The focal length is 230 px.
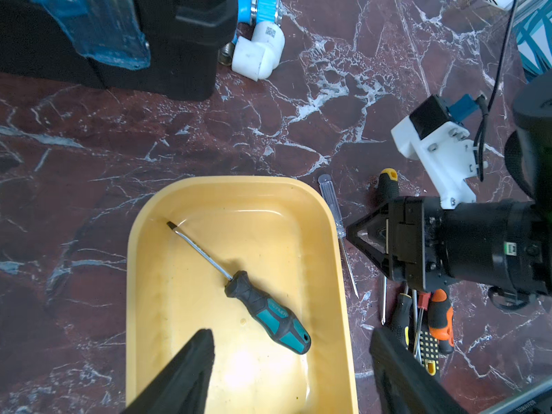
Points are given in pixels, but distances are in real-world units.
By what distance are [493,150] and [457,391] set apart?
1.282 ft

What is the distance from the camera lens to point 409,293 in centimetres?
29.0

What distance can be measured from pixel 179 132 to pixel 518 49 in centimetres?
76.0

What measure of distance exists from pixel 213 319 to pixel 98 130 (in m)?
0.20

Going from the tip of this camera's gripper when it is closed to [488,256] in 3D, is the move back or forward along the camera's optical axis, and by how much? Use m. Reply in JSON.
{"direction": "forward", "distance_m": 0.048}

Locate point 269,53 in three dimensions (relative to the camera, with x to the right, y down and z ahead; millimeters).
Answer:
(-6, -161, 261)

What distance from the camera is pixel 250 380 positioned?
22.8 cm

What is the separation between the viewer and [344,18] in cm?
35.0

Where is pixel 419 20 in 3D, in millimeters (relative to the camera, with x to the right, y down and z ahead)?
(264, -320, 405)

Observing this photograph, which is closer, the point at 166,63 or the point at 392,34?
the point at 166,63

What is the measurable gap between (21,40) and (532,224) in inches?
14.12

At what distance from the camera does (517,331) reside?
351 millimetres

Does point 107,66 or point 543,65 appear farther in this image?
point 543,65

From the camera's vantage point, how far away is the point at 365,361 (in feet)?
0.88

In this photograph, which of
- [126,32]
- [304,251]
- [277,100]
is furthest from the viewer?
[277,100]

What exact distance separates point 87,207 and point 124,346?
0.389 ft

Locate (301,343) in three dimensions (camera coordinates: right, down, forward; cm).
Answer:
(2.5, 12.3, 22.1)

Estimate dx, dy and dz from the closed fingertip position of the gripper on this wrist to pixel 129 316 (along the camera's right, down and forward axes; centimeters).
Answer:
(-10.2, 1.7, 6.4)

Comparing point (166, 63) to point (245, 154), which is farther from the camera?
point (245, 154)

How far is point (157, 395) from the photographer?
64 millimetres

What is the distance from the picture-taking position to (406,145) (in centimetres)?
20.2

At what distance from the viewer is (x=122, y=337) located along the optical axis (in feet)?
0.69

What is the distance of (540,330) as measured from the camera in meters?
0.37

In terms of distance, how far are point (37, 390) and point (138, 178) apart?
0.17 meters

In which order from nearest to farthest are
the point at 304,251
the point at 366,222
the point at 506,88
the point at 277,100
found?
1. the point at 366,222
2. the point at 304,251
3. the point at 277,100
4. the point at 506,88

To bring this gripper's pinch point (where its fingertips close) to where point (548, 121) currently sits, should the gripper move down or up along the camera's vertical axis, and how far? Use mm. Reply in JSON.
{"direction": "up", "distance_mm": 83}

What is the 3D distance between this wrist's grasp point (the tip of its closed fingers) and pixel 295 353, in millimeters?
177
